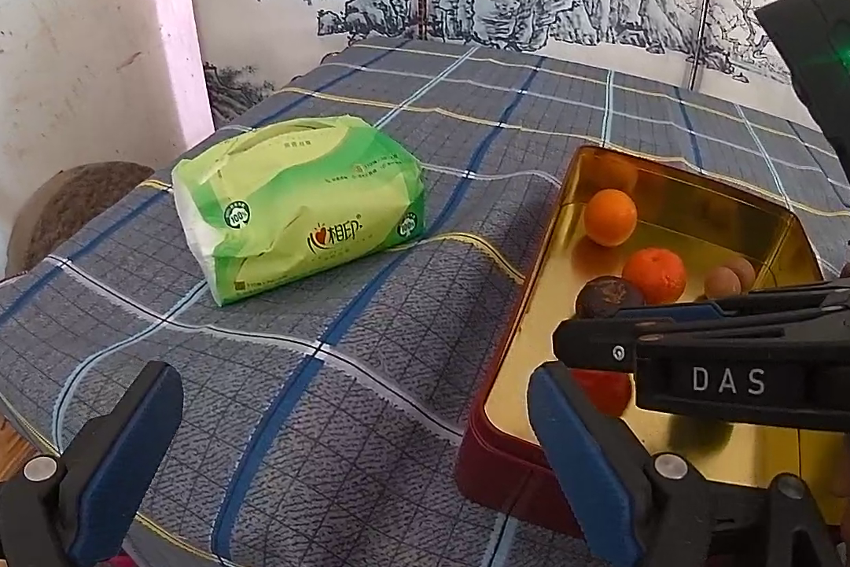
Facing the camera, which way do I nudge the green tissue pack so it gets nearer the red fruit seen at (603, 389), my right or left?
[A] right
[B] left
B
If the box drawn around the red fruit seen at (603, 389) is expanded until it covers the green tissue pack too, which vertical edge of the box stays where it was, the left or right one?
[A] left
[B] right
B
